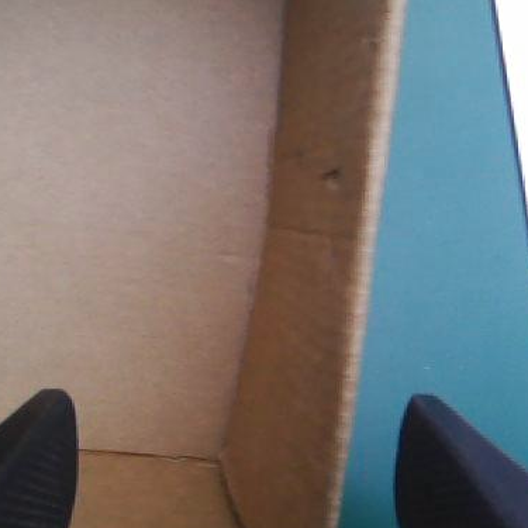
Q1. How far off is the brown cardboard box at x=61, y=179 from the hand's fingertips?
A: 0.073 meters B: 0.638 meters C: 0.310 meters D: 0.151 meters
A1. D

